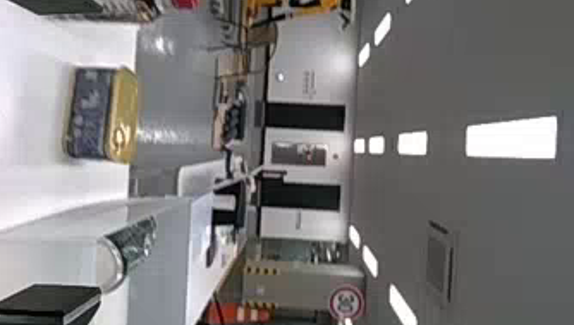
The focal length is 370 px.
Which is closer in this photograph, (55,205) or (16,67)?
(16,67)

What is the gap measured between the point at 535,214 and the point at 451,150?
1.551 m

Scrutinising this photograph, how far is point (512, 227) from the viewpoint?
283.9 centimetres

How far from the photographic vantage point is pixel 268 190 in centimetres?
1070.7

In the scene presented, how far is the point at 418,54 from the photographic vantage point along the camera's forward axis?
17.614 feet

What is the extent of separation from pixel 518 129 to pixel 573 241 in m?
0.922

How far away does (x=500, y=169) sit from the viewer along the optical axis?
3.052 metres

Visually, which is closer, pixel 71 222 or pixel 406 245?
pixel 71 222

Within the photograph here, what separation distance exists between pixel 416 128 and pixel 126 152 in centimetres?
532.4

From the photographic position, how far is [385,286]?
638.8 centimetres

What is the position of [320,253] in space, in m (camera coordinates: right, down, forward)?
(0.948, 2.595, 10.712)

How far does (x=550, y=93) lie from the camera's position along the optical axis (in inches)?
97.67

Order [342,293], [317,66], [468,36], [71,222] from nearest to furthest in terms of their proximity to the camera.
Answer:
[71,222] < [468,36] < [342,293] < [317,66]

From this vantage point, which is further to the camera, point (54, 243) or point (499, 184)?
point (499, 184)

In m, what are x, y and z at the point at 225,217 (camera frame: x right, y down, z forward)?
(-0.255, 0.229, 1.558)

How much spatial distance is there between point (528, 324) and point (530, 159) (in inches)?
45.49

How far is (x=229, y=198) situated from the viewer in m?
1.500

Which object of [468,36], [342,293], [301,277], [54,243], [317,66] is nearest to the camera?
[54,243]

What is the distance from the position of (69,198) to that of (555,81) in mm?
2922

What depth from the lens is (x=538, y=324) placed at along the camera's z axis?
8.279ft

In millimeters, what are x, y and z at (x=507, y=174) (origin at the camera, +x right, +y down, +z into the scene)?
(1736, 94, 2936)

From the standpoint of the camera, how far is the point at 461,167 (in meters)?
3.778

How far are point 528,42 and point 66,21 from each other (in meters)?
3.235
